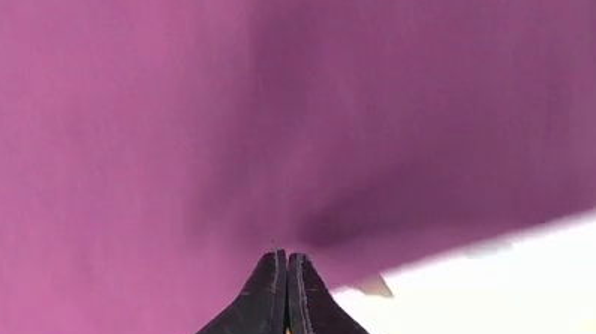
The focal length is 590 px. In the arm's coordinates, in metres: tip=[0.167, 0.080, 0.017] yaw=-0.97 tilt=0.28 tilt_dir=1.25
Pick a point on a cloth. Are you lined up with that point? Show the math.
Cloth: pixel (117, 63)
Spot straight below the gripper: (293, 245)
Error right in the image: about -0.039 m
Error up in the image: about 0.049 m
Image right, in the arm's axes = (cos(yaw), sin(yaw)) = (cos(-0.97), sin(-0.97)) = (0.565, -0.825)
Image up, in the arm's axes = (-sin(yaw), cos(yaw)) = (0.825, 0.565)
Move = error right * image right + error up * image up = -0.039 * (0.565, -0.825) + 0.049 * (0.825, 0.565) = (0.018, 0.060) m
Target = tip + move = (0.167, 0.080) + (0.018, 0.060) = (0.185, 0.140) m
Distance to move = sqrt(0.018^2 + 0.060^2) = 0.063 m
Lined up (within 0.02 m)? 0.063 >= 0.02, so no
